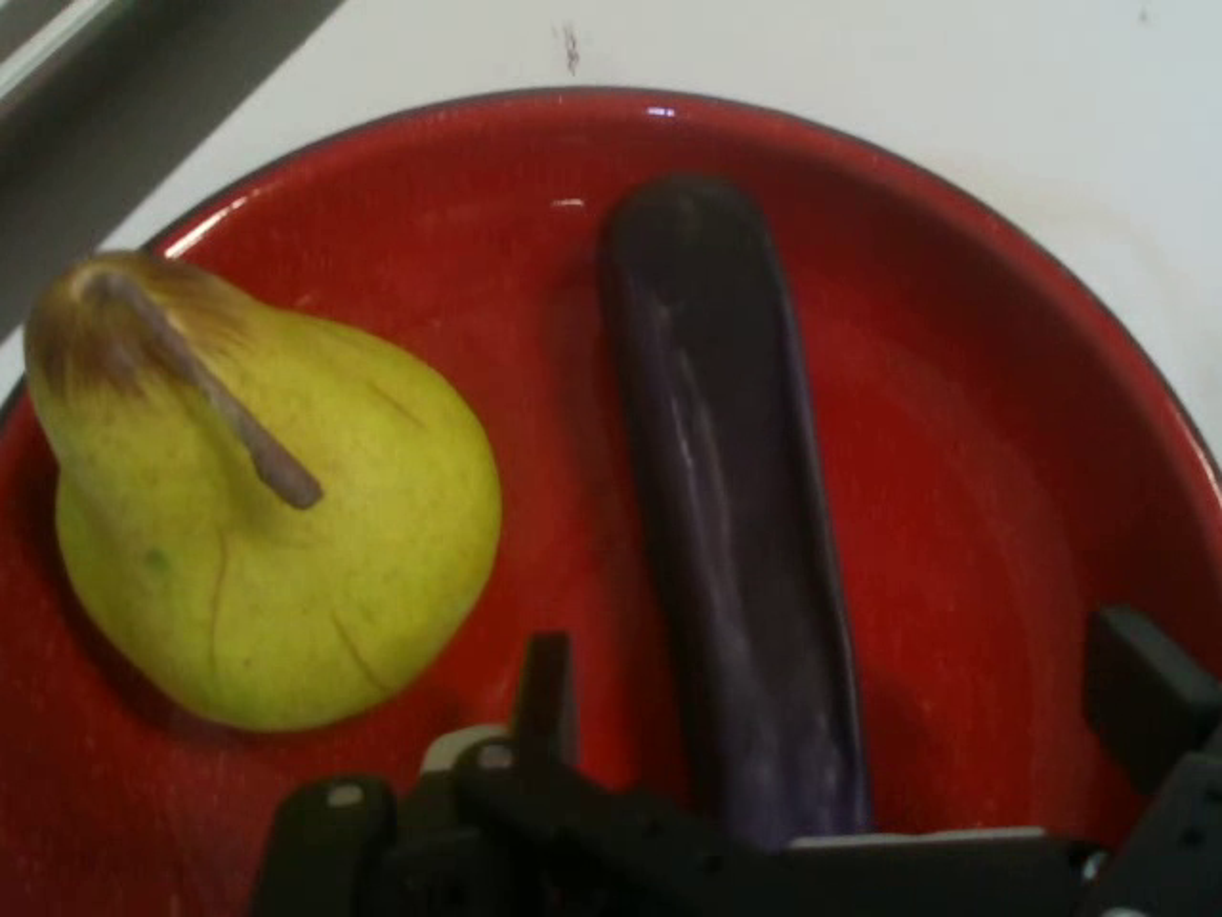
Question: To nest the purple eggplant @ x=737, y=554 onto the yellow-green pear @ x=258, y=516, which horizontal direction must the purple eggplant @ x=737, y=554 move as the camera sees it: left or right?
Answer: Left.

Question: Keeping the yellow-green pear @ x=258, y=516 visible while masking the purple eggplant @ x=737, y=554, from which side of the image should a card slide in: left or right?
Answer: Right.

